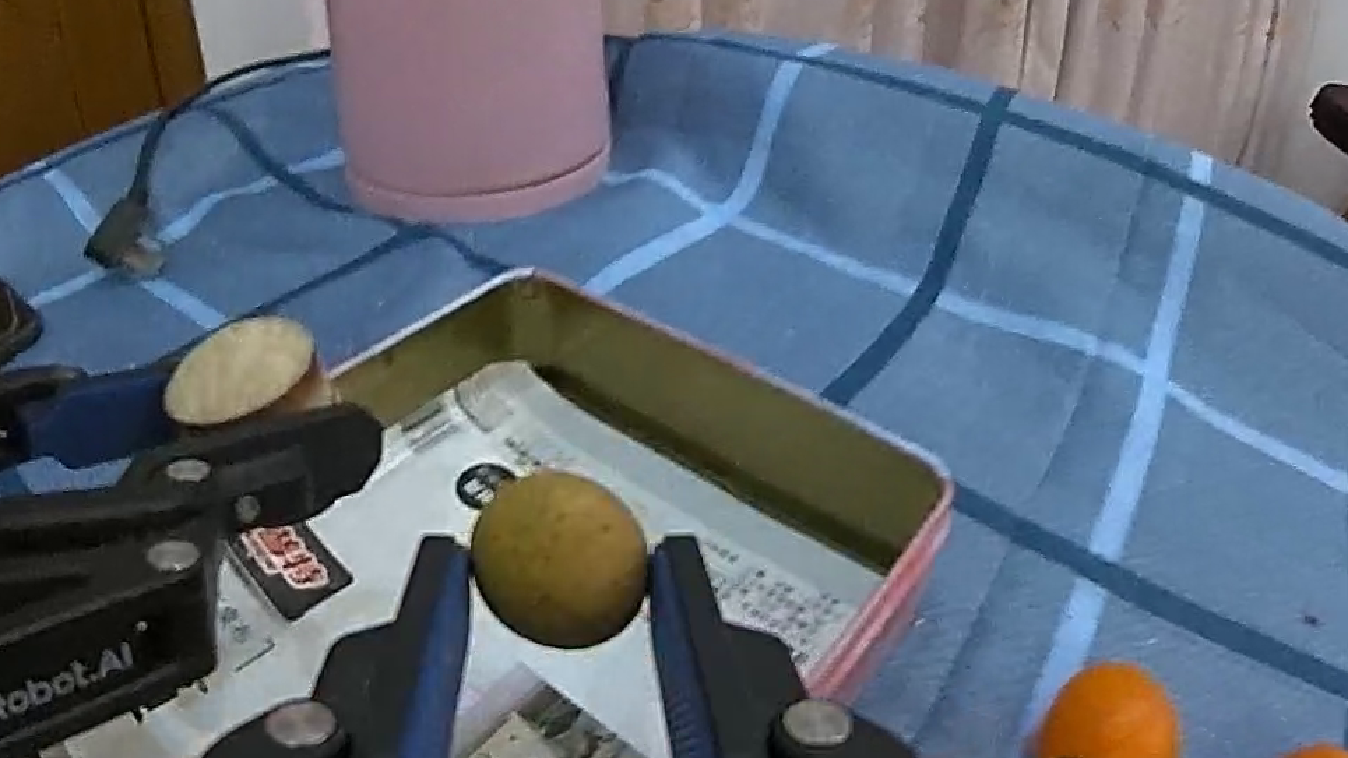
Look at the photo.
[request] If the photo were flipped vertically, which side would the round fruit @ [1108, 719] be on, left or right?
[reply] Right
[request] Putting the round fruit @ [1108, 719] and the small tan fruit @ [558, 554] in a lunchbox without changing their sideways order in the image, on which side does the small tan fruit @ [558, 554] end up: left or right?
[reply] Left
